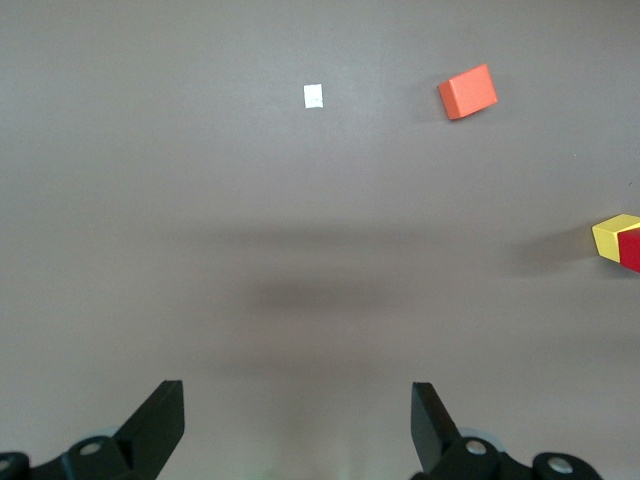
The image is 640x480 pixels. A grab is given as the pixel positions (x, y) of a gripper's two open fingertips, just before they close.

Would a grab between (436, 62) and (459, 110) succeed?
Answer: No

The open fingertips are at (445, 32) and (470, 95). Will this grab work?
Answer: No

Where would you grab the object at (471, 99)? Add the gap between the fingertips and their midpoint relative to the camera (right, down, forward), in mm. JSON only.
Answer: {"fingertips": [[460, 65], [462, 124]], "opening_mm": 74, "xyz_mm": [181, -195, 505]}

